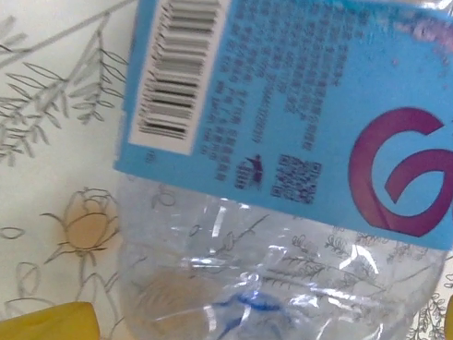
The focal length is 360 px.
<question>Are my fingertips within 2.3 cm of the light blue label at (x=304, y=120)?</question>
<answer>No</answer>
